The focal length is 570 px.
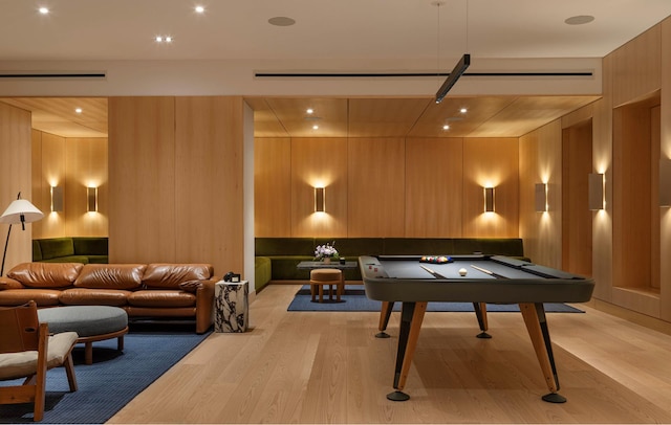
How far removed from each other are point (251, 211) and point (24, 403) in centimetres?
481

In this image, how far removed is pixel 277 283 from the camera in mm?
11102

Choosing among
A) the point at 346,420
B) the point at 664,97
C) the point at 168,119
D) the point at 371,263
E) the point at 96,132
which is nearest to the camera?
the point at 346,420

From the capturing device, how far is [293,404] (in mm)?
3898

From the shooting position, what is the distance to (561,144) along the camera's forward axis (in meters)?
9.11

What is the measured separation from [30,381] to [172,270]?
9.70 ft

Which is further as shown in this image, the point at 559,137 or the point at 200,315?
the point at 559,137

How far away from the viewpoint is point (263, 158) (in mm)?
11688

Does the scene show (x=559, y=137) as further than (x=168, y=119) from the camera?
Yes

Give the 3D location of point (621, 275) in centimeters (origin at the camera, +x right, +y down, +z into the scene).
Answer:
(367, 82, 729)

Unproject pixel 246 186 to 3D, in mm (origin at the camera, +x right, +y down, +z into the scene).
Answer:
(-1254, -364, 8031)

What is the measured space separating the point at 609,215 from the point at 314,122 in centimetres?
491

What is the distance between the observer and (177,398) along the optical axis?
4.04 meters

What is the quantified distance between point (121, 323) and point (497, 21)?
16.4 feet

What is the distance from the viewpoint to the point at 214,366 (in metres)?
4.95

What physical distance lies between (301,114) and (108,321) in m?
4.95

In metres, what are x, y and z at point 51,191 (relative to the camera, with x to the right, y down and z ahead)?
(-5.59, -0.42, 11.18)

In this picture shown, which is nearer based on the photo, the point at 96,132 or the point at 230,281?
the point at 230,281

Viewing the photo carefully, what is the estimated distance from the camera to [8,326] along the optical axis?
143 inches

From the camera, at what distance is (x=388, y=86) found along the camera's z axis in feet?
25.5

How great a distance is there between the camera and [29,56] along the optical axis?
24.9 feet

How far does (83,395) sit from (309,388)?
1.63 m

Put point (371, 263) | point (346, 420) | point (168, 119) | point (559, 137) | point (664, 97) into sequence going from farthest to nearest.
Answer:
1. point (559, 137)
2. point (168, 119)
3. point (664, 97)
4. point (371, 263)
5. point (346, 420)
